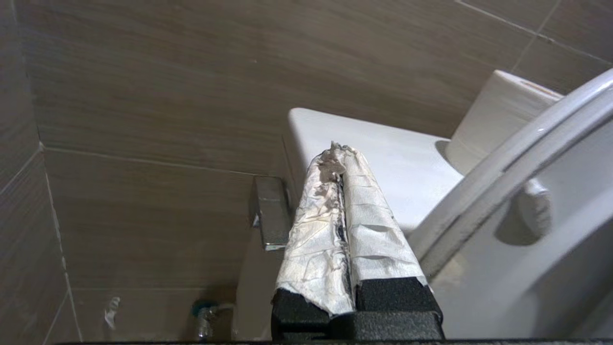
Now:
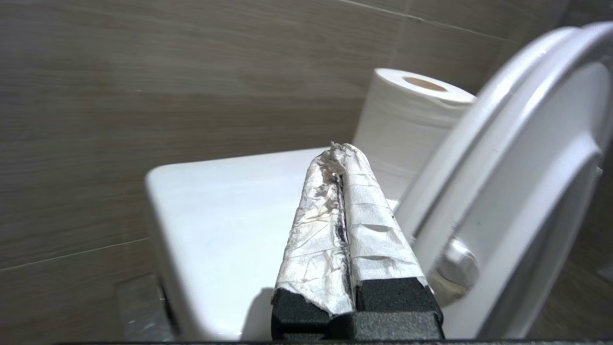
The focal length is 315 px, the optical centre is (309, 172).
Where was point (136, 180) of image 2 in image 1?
[263, 123]
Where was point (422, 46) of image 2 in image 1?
[546, 67]
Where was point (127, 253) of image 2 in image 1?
[237, 182]
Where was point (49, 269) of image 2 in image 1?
[185, 174]
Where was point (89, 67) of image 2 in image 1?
[264, 26]
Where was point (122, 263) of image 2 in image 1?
[231, 189]
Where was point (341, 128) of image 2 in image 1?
[441, 128]
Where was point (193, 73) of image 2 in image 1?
[332, 47]
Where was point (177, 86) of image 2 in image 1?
[318, 55]
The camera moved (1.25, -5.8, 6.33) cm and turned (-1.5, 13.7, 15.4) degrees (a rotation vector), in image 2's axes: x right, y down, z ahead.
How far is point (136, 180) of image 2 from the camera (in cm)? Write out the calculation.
Same point in image 1: (263, 123)
Lens distortion: small
With the camera's turn undone = (263, 123) rotated by (1.5, -13.7, -15.4) degrees = (168, 136)
Shift in y = 136 - 180 = -44 px
Pixels from centre = 136 - 172 = -36 px
Depth = (focal length * move down - pixels from centre * move ahead) / shift = (315 * (-5.8) - (-36) * 6.33) / (-44) = (-1827 - (-227.88)) / (-44) = -1599.12 / (-44) = 36.3 cm
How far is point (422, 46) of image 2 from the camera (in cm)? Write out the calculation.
Same point in image 1: (546, 67)
Lens distortion: small
With the camera's turn undone = (546, 67) rotated by (1.5, -13.7, -15.4) degrees = (415, 28)
Shift in y = 28 - 46 = -18 px
Pixels from centre = 28 - 172 = -144 px
Depth = (focal length * move down - pixels from centre * move ahead) / shift = (315 * (-5.8) - (-144) * 6.33) / (-18) = (-1827 - (-911.52)) / (-18) = -915.48 / (-18) = 50.9 cm
